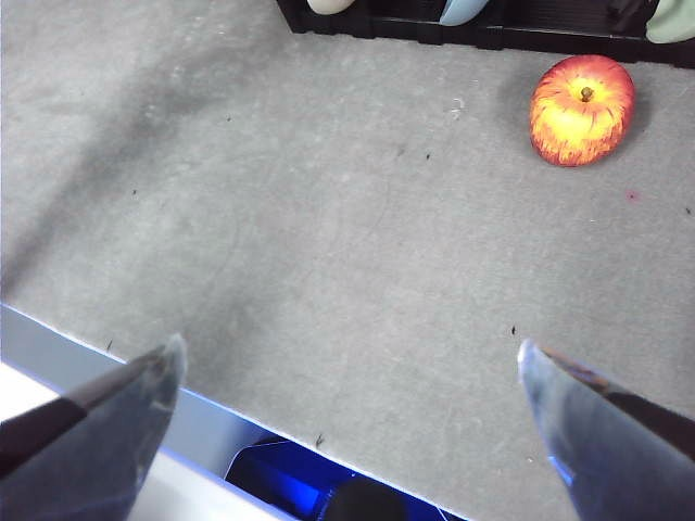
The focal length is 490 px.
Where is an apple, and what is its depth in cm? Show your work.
Location: (582, 100)
Opposite edges: (582, 55), (582, 164)
Apparent span = 164 - 55 = 109 px
Real span ≈ 7.4 cm
Depth = focal length * real span / apparent span = 490 * 7.4 / 109 = 33.3 cm
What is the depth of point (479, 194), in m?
0.40
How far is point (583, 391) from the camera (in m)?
0.10
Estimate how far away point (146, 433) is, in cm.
10.9
